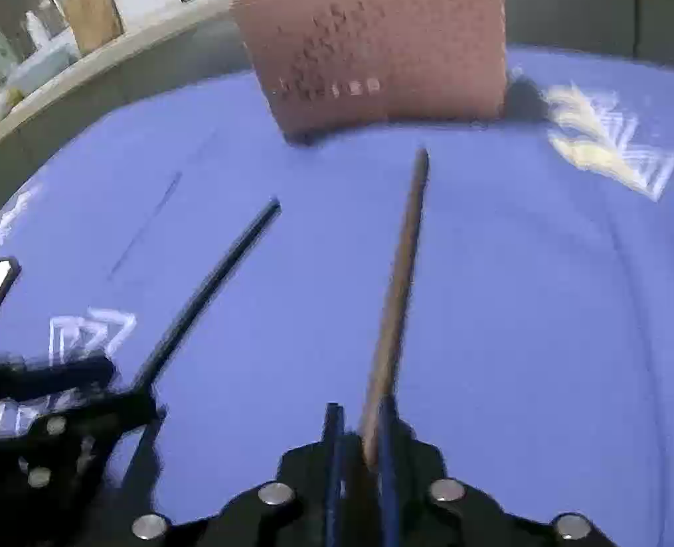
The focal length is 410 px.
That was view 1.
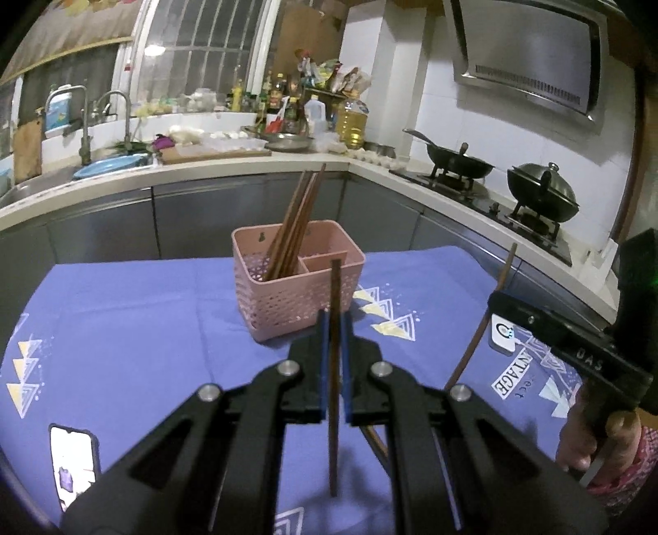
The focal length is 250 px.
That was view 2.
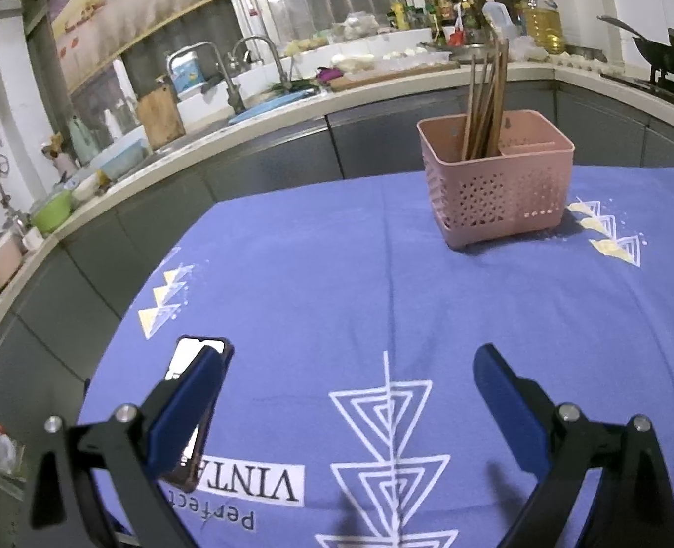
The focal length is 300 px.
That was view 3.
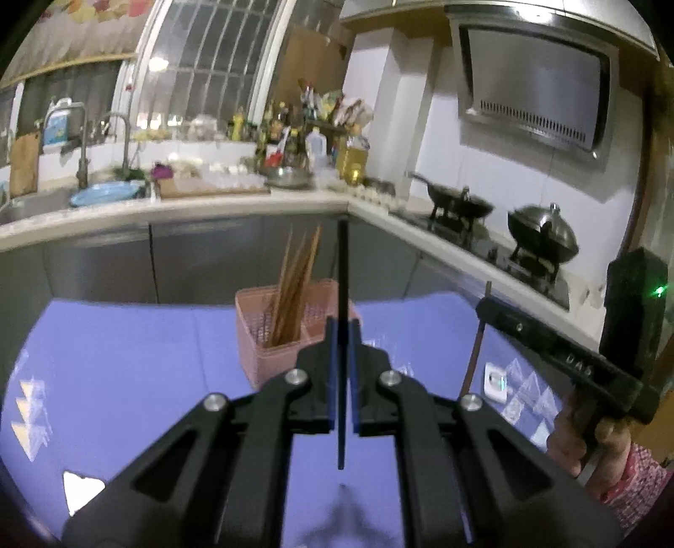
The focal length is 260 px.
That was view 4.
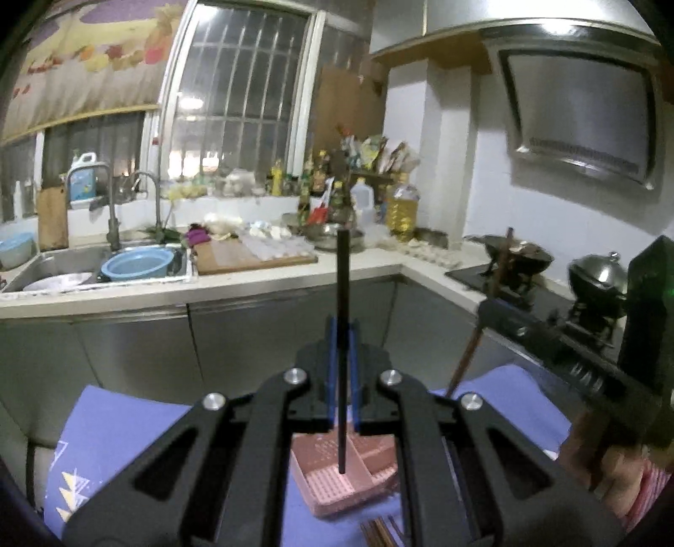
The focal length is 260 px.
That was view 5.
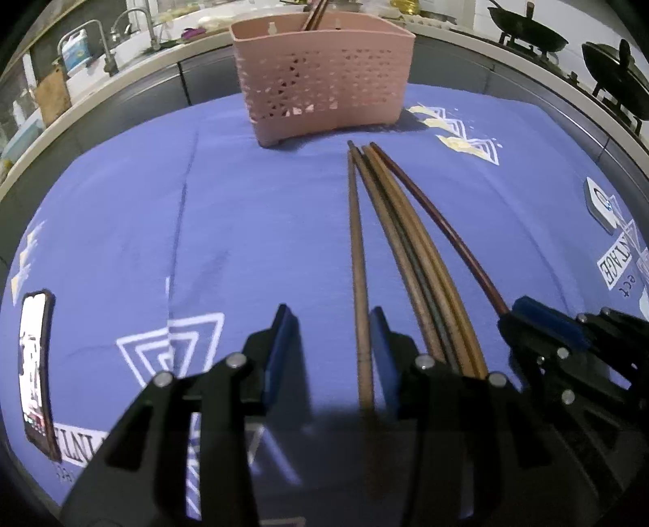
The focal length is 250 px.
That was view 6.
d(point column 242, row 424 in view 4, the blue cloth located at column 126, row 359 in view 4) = 370 millimetres
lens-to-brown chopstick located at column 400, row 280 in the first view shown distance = 157 millimetres
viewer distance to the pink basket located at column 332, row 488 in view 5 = 277 millimetres
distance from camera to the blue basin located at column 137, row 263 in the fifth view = 626 millimetres
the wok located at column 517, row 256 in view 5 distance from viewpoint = 713 millimetres
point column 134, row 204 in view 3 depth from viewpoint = 780 millimetres
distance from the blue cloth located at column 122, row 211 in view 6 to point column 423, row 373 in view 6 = 254 millimetres
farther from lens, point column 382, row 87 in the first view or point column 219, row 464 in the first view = point column 382, row 87 in the first view
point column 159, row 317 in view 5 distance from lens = 540 millimetres
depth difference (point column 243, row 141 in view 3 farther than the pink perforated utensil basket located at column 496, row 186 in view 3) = 459 millimetres
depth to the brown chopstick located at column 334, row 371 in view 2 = 106 millimetres
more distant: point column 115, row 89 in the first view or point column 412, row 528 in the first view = point column 115, row 89 in the first view
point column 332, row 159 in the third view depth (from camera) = 773 millimetres
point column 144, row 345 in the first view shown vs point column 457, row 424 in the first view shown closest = point column 457, row 424 in the first view shown
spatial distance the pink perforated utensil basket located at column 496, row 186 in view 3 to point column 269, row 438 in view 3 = 306 millimetres
